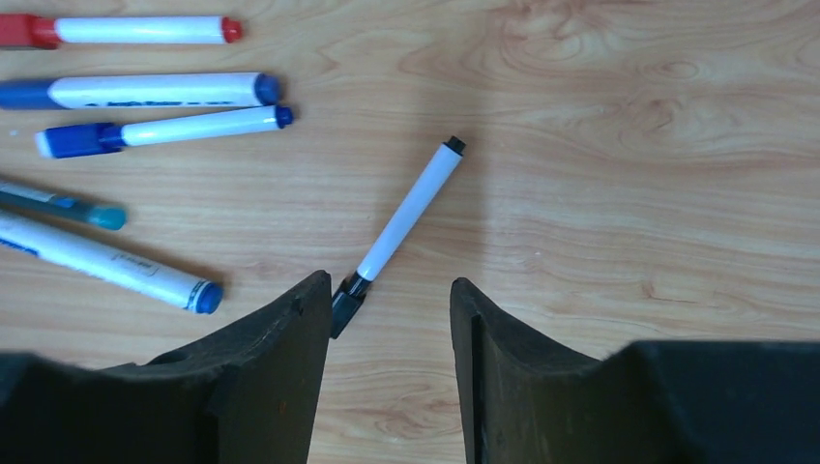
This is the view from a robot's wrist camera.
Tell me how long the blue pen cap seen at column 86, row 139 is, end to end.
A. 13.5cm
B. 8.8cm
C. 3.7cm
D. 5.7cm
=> C
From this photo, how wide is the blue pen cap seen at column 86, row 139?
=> 1.3cm
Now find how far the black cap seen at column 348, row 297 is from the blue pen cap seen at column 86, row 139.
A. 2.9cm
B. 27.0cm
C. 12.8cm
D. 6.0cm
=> C
